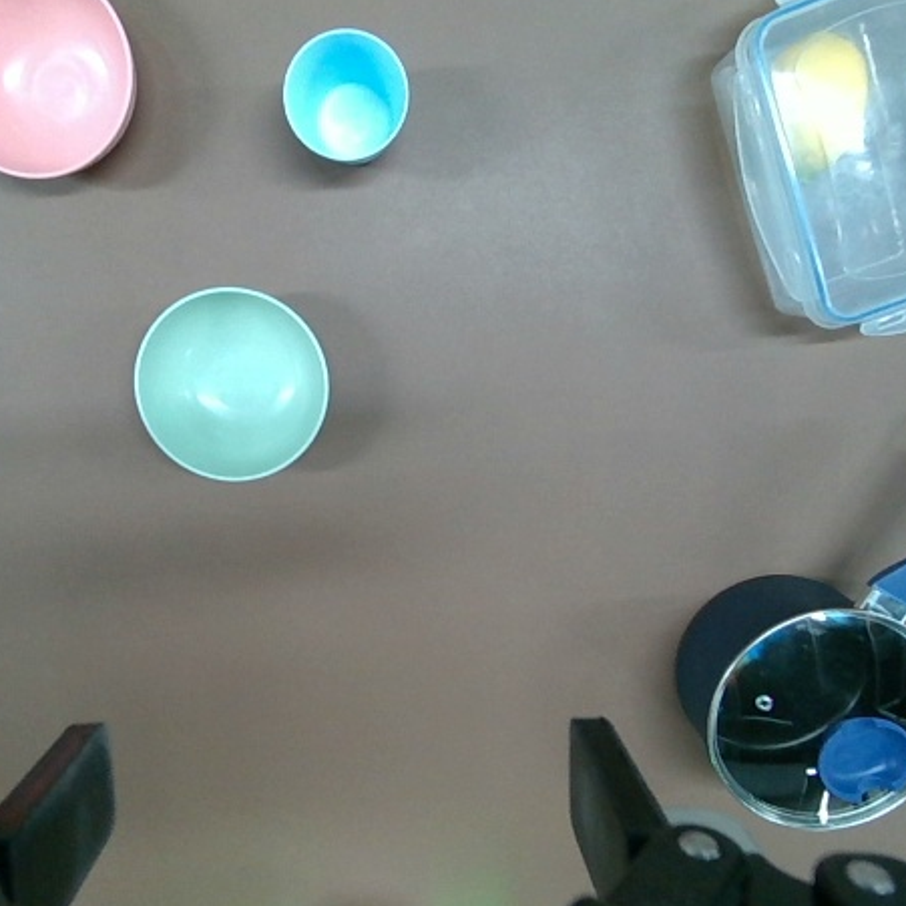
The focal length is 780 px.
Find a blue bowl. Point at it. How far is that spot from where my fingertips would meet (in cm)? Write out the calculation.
Where the fingertips would meet: at (343, 730), depth: about 16.4 cm
Blue bowl: at (346, 81), depth: about 54.1 cm
Forward = object depth - fingertip depth = 54.1 - 16.4 = 37.7 cm
Right of the fingertips: about -2.3 cm
Down from the fingertips: about -31.6 cm
Straight-line distance = sqrt(forward^2 + right^2 + down^2) = sqrt(37.7^2 + (-2.3)^2 + (-31.6)^2) = 49.2 cm
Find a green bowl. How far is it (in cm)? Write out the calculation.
Position in the image: (232, 368)
Opposite edges: (135, 384), (328, 384)
Apparent size = 328 - 135 = 193 px
True size: about 13.5 cm
Distance = focal length * true size / apparent size = 780 * 13.5 / 193 = 54.6 cm
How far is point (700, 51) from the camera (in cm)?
53.9
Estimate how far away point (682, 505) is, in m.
0.60
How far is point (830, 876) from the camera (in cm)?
9.7
